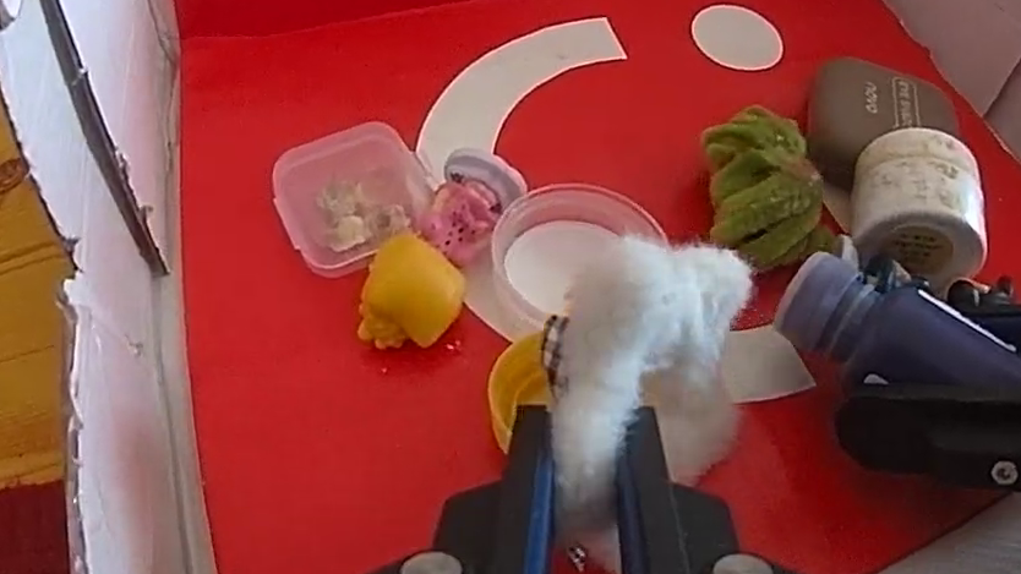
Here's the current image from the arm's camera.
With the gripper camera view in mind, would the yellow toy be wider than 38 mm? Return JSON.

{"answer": false}

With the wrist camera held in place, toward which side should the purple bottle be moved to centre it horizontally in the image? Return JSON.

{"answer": "left"}

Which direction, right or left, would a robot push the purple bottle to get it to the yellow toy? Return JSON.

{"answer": "left"}

